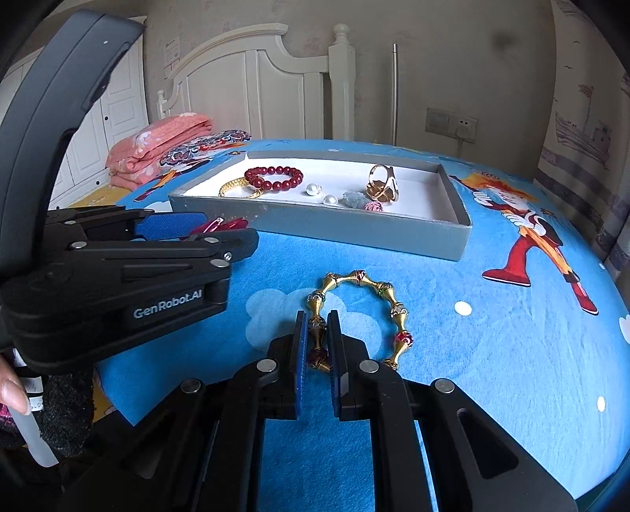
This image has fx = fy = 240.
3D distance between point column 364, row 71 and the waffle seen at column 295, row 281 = waffle not visible
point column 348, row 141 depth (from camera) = 50.3 cm
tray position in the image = column 315, row 224
